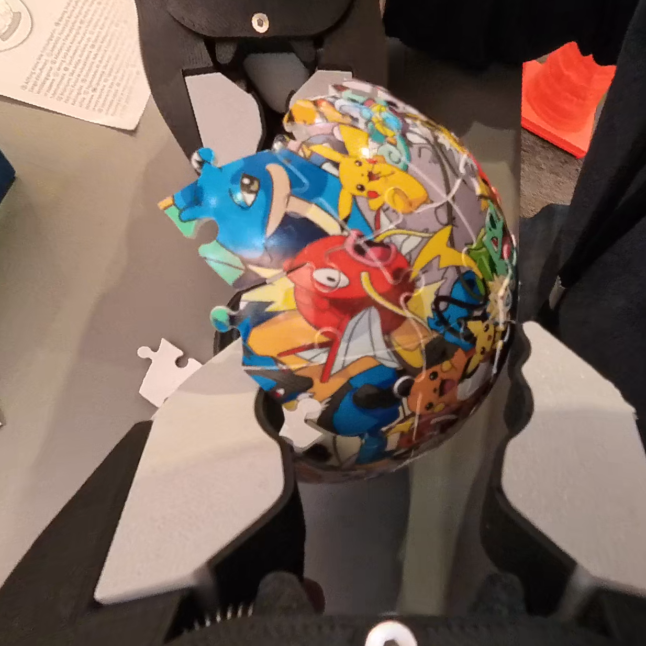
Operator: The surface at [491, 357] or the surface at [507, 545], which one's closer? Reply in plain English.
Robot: The surface at [507, 545] is nearer the lens.
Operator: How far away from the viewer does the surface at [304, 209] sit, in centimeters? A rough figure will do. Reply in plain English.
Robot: Close to 9 cm.
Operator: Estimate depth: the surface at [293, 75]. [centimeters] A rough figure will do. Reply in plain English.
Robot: Maybe 19 cm.
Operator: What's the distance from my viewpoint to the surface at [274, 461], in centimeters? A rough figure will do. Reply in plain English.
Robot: 8 cm or so.
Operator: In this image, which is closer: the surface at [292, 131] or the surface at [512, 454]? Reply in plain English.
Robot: Should be the surface at [512, 454].
